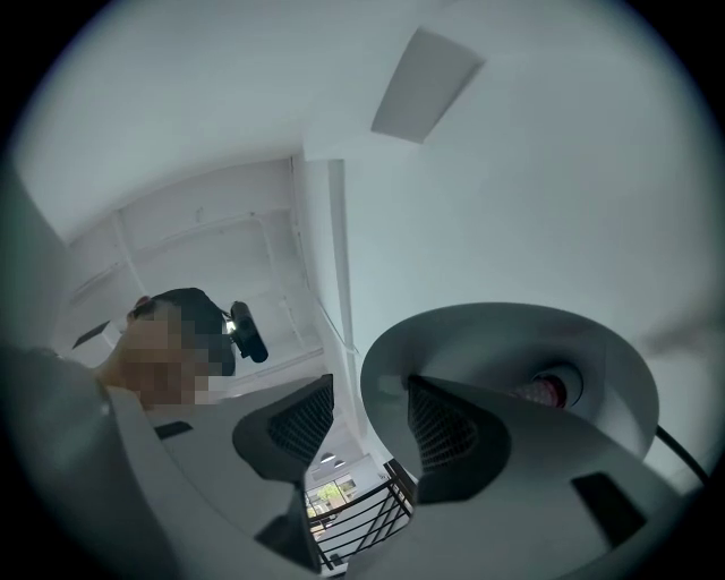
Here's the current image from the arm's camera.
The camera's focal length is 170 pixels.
Depth-wise, of the surface at (333, 318) and the surface at (391, 219), the nearer is the surface at (391, 219).
The 3D distance between the surface at (391, 219) and the surface at (295, 270) comes to 1.54 m.
When the surface at (246, 224) and the surface at (305, 192) are compared by camera distance, the farther is the surface at (246, 224).
Of the surface at (305, 354) and the surface at (275, 172), the lower depth value goes to the surface at (275, 172).
The distance between the lens and the surface at (295, 270) is 1.75 m.
